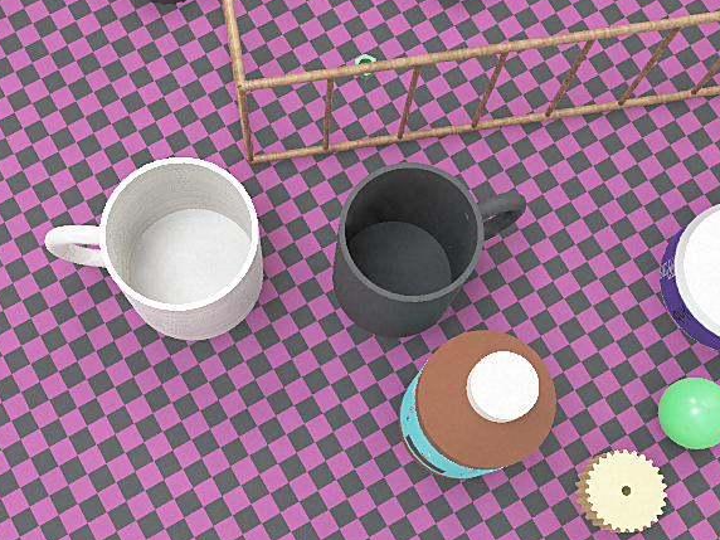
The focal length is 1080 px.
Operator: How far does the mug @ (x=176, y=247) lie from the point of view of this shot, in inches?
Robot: Approx. 25.1 inches
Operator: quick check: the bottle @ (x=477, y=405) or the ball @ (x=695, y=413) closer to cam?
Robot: The bottle
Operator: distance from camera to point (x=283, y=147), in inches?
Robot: Approx. 26.0 inches
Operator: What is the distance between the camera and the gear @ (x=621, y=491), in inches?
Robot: Approx. 23.6 inches
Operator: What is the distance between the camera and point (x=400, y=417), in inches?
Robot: Approx. 23.9 inches
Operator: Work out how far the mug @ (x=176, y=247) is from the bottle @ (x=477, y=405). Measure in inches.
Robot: Approx. 9.4 inches
